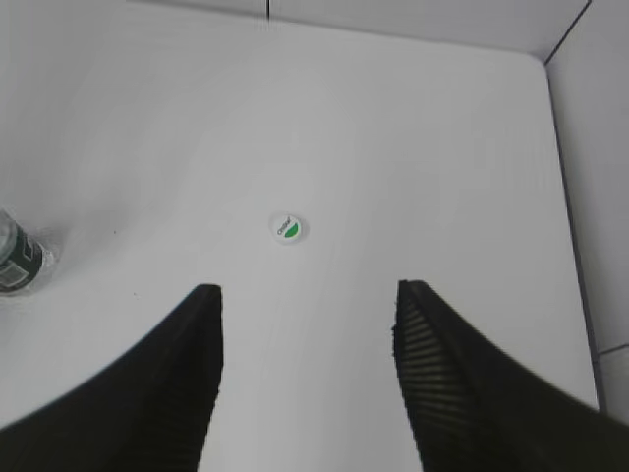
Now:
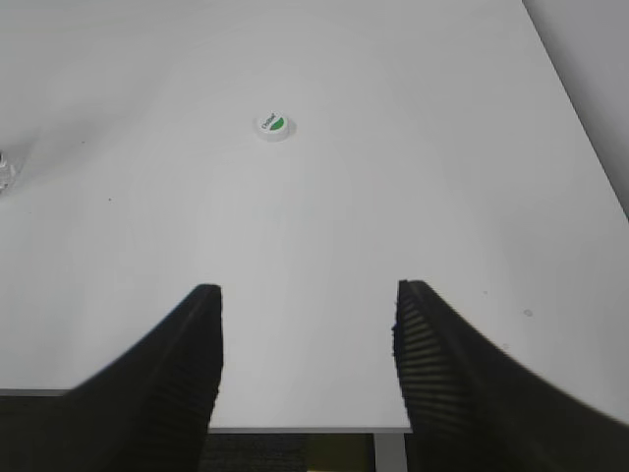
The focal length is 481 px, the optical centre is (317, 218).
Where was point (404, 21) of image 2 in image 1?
[428, 103]
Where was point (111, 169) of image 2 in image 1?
[139, 264]
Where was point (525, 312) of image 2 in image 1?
hidden
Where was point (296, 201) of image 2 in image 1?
[300, 314]
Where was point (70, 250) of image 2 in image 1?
[101, 350]
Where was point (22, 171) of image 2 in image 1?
[60, 260]
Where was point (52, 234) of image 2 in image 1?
[86, 332]
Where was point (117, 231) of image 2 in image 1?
[141, 333]
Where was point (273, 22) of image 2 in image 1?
[300, 94]
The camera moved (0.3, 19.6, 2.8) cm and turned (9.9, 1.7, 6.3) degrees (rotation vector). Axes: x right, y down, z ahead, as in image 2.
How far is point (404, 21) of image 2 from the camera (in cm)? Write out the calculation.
Match in image 1: (428, 103)
Lens distortion: small
With the camera's turn undone = (428, 103) rotated by (-9.9, -1.7, -6.3) degrees = (402, 178)
Disparity in y = 178 − 21 = 157 px
Pixels from centre = 178 − 218 = -40 px
Depth = (focal length × move down − pixels from centre × move ahead) / disparity = (481 × 19.6 − (-40) × 2.8) / 157 = (9427.6 − (-112)) / 157 = 9539.6 / 157 = 60.8 cm
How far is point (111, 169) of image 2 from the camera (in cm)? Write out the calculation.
Match in image 1: (139, 264)
Lens distortion: small
With the camera's turn undone = (139, 264) rotated by (-9.9, -1.7, -6.3) degrees = (127, 372)
Disparity in y = 372 − 169 = 203 px
Pixels from centre = 372 − 218 = 154 px
Depth = (focal length × move down − pixels from centre × move ahead) / disparity = (481 × 19.6 − 154 × 2.8) / 203 = (9427.6 − 431.2) / 203 = 8996.4 / 203 = 44.3 cm
